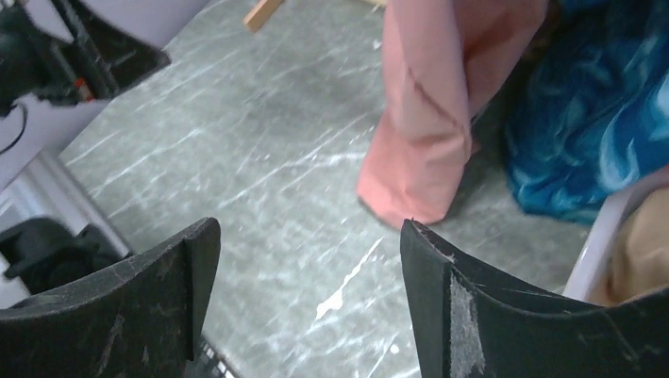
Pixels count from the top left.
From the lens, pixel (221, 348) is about 47.0cm away.
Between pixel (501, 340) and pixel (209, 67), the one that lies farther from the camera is pixel (209, 67).
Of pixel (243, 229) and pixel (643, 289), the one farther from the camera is pixel (243, 229).
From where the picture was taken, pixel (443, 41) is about 23.8cm away.
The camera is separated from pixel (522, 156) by 43.0cm.
